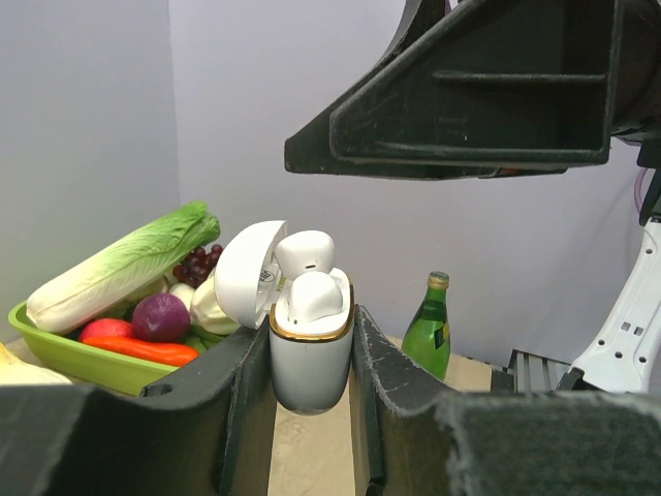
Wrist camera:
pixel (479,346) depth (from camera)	72.4 cm.
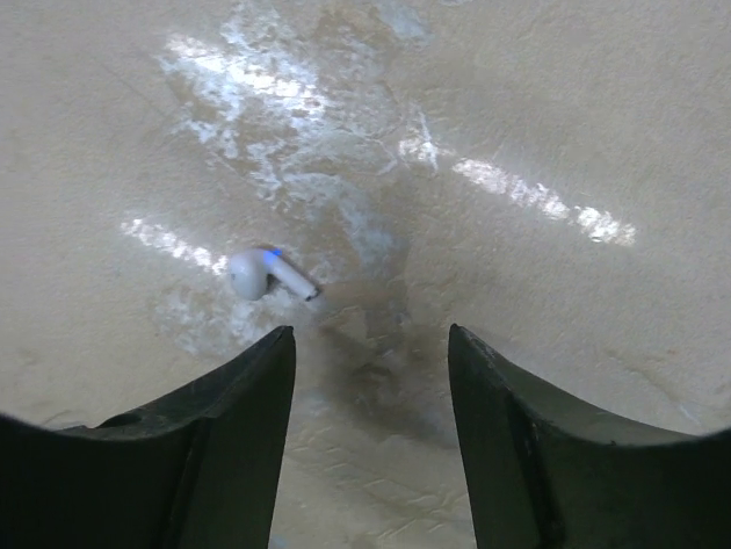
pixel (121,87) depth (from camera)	16.1 cm.
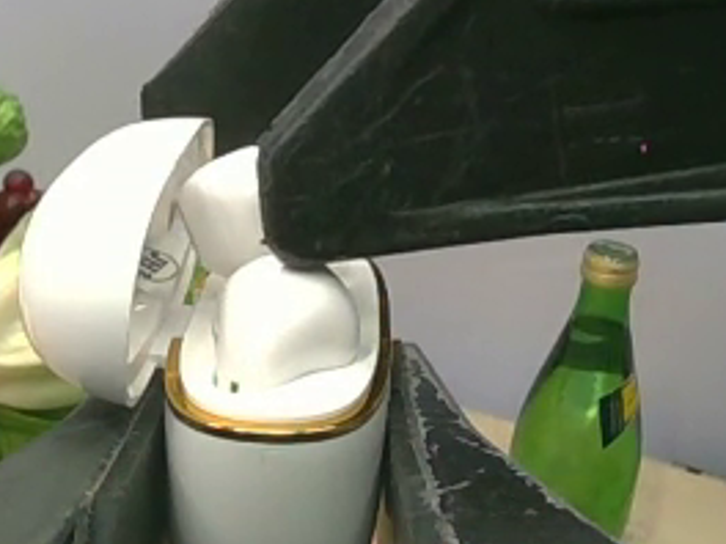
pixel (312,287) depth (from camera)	11.0 cm.
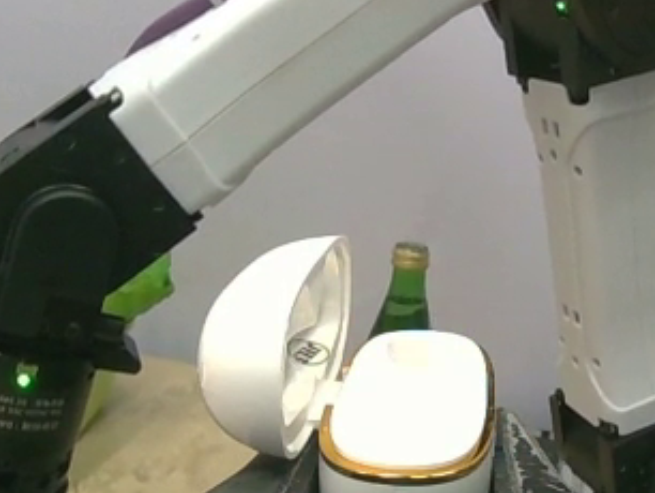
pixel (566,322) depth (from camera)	44.5 cm.
